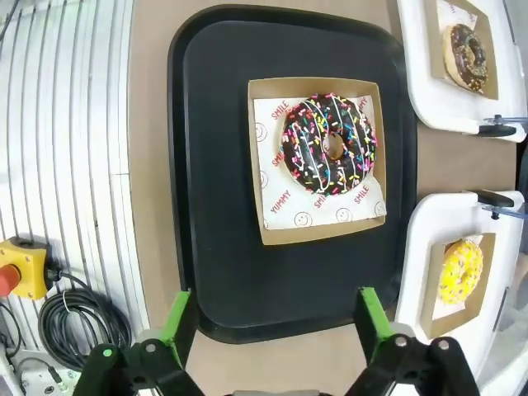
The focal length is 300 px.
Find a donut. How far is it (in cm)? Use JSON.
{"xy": [328, 138], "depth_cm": 26.2}
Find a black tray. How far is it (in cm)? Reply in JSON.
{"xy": [259, 292], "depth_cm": 28.3}
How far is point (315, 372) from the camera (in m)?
0.31
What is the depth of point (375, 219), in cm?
28.5
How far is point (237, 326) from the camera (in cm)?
28.8
